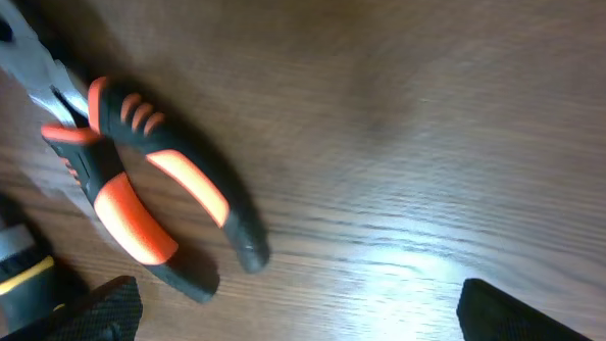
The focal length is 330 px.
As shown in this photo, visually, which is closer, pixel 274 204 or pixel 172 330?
pixel 274 204

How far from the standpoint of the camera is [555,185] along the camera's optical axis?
135mm

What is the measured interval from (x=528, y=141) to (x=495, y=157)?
0.013 m

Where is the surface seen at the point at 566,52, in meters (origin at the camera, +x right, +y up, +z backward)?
(0.093, 0.042, -0.117)

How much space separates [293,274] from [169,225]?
0.198 ft

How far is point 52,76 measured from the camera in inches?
4.35

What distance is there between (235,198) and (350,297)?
0.245 feet

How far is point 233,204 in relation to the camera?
129 millimetres

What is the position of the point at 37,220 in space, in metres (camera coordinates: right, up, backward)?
(-0.121, -0.023, -0.148)

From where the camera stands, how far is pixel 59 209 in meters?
0.146

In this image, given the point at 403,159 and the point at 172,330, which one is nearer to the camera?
the point at 403,159

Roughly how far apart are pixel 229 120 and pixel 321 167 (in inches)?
1.63

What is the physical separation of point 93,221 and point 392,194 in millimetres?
133

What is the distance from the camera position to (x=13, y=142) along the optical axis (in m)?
0.135

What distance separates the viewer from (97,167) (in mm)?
121

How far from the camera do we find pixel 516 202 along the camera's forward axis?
0.453ft

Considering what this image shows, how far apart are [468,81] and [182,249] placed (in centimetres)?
13.8

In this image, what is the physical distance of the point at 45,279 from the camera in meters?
0.141

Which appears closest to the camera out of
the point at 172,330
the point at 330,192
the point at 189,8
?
the point at 189,8

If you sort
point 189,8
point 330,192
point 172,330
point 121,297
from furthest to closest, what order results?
point 172,330
point 330,192
point 189,8
point 121,297

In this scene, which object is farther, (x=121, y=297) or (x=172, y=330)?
(x=172, y=330)

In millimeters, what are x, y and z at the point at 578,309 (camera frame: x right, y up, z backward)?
(131, -66, -157)

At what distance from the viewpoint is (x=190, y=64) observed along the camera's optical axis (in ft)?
0.402
